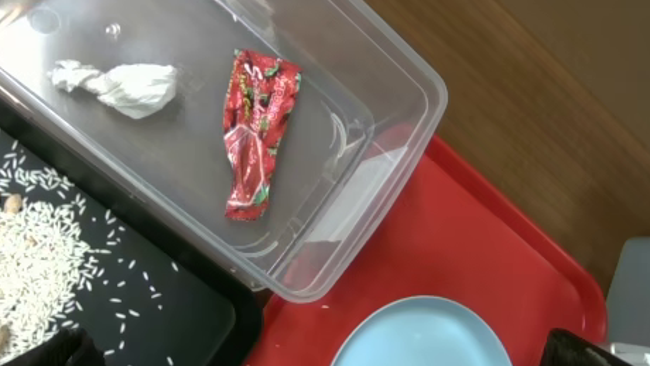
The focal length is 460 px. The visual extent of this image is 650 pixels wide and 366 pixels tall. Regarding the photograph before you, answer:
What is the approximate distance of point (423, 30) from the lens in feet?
1.517

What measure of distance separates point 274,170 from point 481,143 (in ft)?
0.718

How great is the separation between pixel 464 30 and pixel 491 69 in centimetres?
5.0

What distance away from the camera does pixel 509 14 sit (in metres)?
0.515

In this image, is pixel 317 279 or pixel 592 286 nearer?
pixel 317 279

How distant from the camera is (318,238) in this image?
0.316 metres

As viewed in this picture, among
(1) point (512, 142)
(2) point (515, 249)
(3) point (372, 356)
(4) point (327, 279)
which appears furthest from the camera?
(1) point (512, 142)

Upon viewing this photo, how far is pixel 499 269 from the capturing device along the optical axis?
1.402 ft

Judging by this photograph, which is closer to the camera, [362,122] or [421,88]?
[421,88]

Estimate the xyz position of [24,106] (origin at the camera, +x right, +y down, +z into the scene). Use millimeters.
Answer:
(-186, -47, 281)

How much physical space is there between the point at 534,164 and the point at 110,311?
0.417 meters

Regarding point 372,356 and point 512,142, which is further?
point 512,142

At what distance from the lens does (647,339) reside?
16.40 inches

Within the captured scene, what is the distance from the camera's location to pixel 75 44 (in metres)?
0.328

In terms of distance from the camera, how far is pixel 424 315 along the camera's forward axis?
1.265ft

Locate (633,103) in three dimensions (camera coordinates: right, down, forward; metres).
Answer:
(0.380, -0.097, 0.564)

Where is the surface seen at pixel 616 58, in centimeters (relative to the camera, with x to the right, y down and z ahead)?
(36.3, -15.4, 57.0)

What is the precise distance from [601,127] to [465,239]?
0.253m

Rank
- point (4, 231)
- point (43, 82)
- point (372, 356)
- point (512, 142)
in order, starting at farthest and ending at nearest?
point (512, 142)
point (372, 356)
point (43, 82)
point (4, 231)

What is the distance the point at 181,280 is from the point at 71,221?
0.269 ft

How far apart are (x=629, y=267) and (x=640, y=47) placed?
0.303 meters

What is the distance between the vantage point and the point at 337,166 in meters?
0.385

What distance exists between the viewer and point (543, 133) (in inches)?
19.50
